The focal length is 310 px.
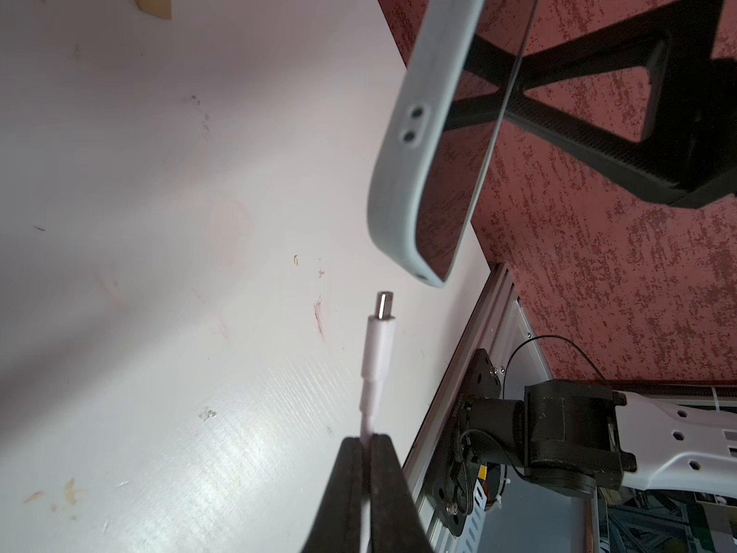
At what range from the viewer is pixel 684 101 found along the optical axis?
10.6 centimetres

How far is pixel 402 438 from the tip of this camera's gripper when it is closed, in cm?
22.3

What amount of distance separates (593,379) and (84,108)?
786mm

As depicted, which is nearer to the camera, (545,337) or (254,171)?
(254,171)

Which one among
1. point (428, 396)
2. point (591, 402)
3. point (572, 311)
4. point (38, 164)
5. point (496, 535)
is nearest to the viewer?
point (38, 164)

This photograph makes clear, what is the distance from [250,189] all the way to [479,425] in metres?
0.303

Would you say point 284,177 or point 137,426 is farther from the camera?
point 284,177

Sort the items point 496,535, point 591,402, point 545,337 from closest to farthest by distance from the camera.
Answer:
point 591,402 < point 496,535 < point 545,337

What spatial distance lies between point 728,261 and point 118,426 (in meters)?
0.678

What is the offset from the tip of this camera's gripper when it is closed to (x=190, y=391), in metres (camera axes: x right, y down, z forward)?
(-0.101, 0.012, 0.080)

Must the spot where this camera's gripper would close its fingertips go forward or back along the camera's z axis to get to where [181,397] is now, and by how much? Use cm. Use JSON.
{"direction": "forward", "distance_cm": 7.7}

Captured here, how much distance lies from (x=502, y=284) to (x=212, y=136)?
0.495 meters

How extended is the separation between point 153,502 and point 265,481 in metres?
0.061

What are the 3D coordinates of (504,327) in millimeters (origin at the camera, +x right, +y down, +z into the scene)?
(225, 79, 517)

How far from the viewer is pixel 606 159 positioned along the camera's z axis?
0.112 m

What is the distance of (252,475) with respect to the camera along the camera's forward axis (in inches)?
7.56

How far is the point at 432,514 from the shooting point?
0.982 ft

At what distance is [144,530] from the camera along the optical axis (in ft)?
0.497

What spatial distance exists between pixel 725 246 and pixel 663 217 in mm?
80

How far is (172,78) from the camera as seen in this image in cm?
20.1

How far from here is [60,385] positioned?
0.140 m

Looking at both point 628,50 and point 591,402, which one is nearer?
point 628,50

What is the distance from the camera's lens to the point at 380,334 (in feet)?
0.276

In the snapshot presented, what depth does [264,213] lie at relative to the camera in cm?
23.1

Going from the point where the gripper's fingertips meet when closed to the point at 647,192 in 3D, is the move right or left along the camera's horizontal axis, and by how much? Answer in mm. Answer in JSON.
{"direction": "right", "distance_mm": 102}

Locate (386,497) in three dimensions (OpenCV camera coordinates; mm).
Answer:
(4, 45, 68)

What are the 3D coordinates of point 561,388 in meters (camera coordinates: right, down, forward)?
(0.175, 0.095, 0.283)
